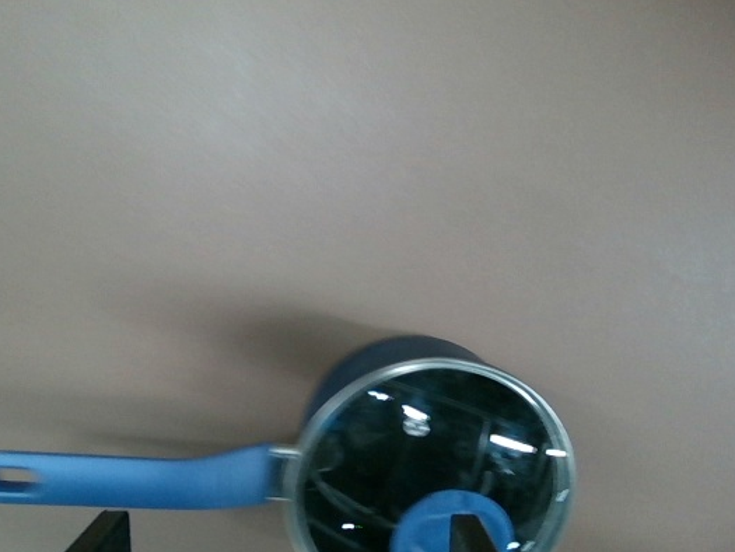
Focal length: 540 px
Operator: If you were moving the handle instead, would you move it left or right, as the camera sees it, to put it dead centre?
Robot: right
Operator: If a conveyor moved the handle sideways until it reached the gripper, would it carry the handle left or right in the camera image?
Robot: right
